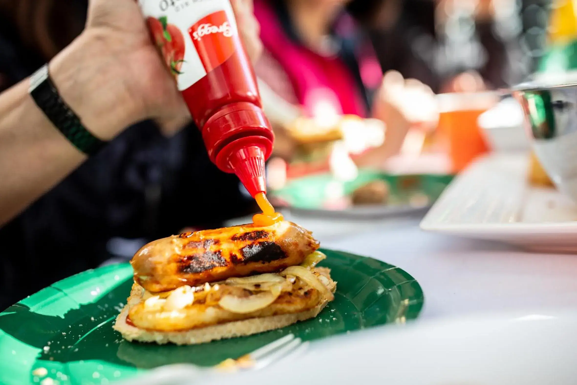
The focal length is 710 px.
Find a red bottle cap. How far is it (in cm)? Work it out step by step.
Location: (240, 144)
Endpoints: (228, 104), (257, 193)
Size in pixels = sqrt((257 - 228)**2 + (193 - 104)**2) = 94 px
True size ~ 5.7 cm
Distance from the camera = focal length * true size / size in pixels = 710 * 5.7 / 94 = 43.1 cm
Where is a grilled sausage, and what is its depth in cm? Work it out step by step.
Location: (220, 254)
Endpoints: (134, 269), (315, 240)
Size in pixels = sqrt((315 - 134)**2 + (269 - 240)**2) = 183 px
True size ~ 10.5 cm
Distance from the camera = focal length * true size / size in pixels = 710 * 10.5 / 183 = 40.7 cm
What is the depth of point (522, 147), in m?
0.77
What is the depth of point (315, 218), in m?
0.62
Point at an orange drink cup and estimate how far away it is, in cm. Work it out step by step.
Location: (463, 125)
Endpoints: (458, 172), (467, 93)
Size in pixels = sqrt((467 - 458)**2 + (172 - 93)**2) = 80 px
True size ~ 9.3 cm
Distance from the camera = focal length * true size / size in pixels = 710 * 9.3 / 80 = 82.5 cm
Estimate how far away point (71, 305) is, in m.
0.42
